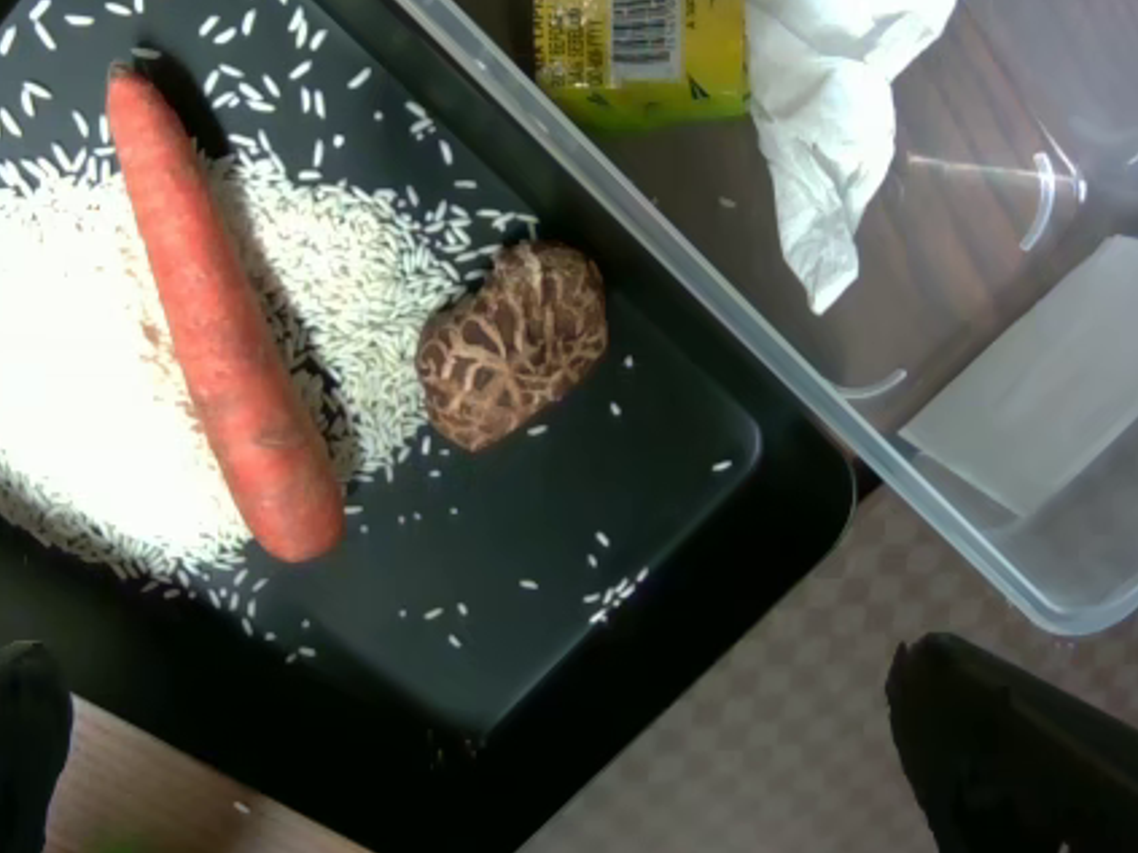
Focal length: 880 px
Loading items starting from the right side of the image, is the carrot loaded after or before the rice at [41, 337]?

before

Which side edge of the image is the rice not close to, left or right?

right

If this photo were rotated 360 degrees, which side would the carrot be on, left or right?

left

